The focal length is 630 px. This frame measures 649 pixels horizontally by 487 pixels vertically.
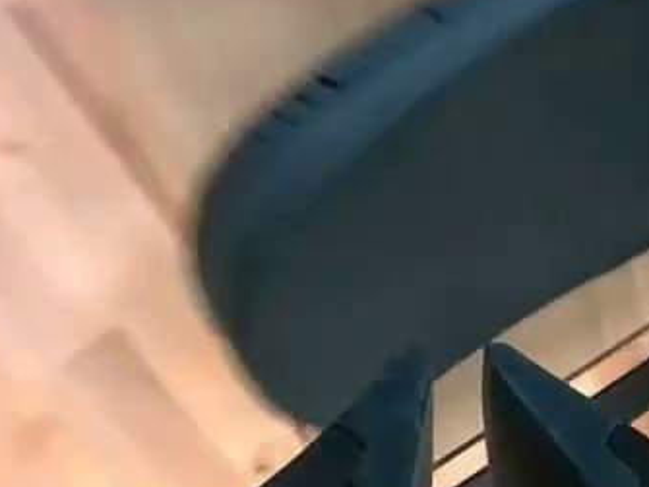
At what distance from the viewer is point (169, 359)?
29.9 centimetres

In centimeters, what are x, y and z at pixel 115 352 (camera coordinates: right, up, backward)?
(-9.2, -4.9, -29.5)

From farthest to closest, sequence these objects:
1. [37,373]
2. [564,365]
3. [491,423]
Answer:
[564,365] > [37,373] > [491,423]

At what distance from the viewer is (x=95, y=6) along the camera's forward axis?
0.298 meters

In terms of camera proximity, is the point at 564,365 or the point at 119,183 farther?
the point at 564,365

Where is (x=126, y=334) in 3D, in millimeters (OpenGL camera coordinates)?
(-87, -41, -296)

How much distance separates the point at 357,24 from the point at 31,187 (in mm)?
168

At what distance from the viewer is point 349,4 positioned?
318mm

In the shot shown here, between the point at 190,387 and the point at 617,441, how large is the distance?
256mm

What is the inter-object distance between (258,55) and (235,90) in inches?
0.81

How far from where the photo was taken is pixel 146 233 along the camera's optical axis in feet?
0.980

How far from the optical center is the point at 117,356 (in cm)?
29.5

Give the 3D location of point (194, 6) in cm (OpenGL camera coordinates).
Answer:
(-5.9, 11.0, -30.5)

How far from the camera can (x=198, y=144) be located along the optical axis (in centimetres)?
30.4

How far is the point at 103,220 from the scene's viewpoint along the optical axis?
0.971 ft

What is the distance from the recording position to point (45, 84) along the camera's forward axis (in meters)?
0.294

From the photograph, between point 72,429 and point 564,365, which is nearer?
point 72,429

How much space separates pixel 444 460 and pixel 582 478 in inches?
10.81

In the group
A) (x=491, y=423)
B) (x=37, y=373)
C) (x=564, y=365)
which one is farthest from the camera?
(x=564, y=365)

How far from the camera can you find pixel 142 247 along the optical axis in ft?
0.978

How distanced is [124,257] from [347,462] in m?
0.249

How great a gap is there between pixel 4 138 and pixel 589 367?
1.018 ft
